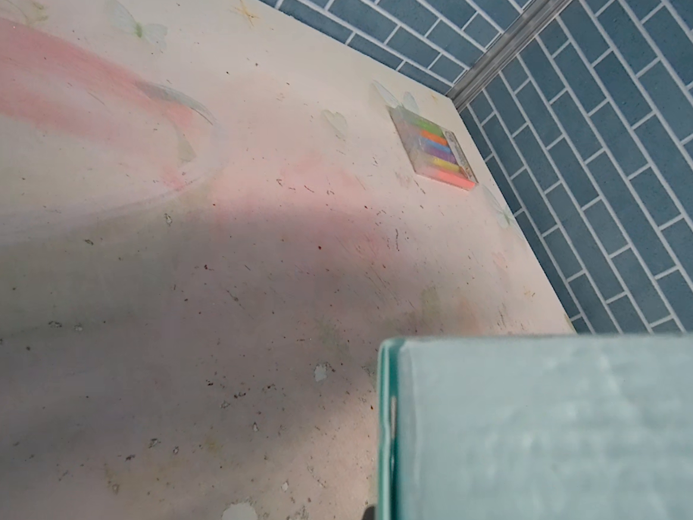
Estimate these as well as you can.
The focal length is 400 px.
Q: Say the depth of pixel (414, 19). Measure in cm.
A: 65.2 cm
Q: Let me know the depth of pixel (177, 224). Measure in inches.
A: 11.0 in
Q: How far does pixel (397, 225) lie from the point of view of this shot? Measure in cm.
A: 44.4 cm
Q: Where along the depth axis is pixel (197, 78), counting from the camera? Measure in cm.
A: 36.6 cm
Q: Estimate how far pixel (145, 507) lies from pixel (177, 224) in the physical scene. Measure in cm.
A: 15.7 cm
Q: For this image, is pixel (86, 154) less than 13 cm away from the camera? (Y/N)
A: N
